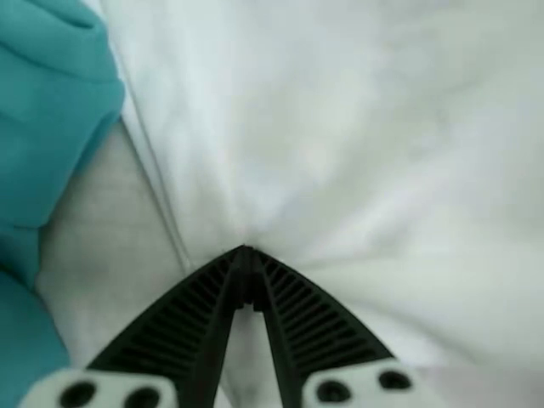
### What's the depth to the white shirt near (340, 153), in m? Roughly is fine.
0.11 m

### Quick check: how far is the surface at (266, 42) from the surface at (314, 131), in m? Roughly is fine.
0.03 m

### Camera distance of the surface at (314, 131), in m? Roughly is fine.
0.11 m

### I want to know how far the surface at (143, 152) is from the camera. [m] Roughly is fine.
0.11 m

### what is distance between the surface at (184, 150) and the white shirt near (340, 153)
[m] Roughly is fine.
0.05 m

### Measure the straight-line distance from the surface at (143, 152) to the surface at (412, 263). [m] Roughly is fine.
0.09 m

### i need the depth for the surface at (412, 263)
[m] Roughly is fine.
0.12 m

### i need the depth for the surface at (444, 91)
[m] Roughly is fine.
0.11 m

